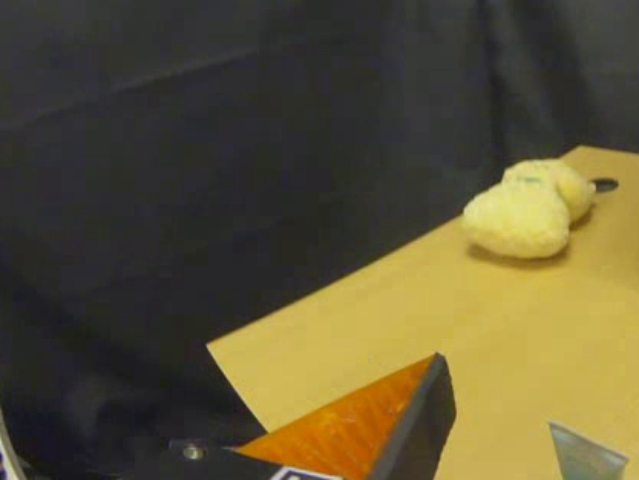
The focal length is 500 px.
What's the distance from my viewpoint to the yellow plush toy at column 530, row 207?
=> ~51.1 centimetres.
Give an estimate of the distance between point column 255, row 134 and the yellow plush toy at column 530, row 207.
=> ~59.1 centimetres.
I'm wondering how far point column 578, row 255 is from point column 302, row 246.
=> ~61.9 centimetres.
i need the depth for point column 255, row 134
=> ~94.5 centimetres.
